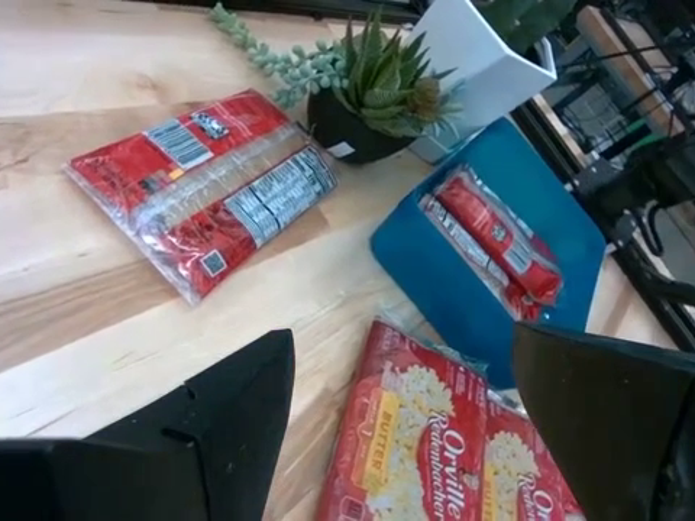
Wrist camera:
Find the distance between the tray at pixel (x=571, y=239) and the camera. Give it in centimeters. 52.6 cm
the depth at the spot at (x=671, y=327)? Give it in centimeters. 66.9 cm
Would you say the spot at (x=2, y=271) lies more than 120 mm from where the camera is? Yes
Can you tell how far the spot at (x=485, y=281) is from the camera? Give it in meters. 0.352 m
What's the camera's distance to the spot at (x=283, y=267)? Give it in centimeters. 32.2 cm
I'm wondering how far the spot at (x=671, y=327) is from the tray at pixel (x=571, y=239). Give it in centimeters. 28.9 cm
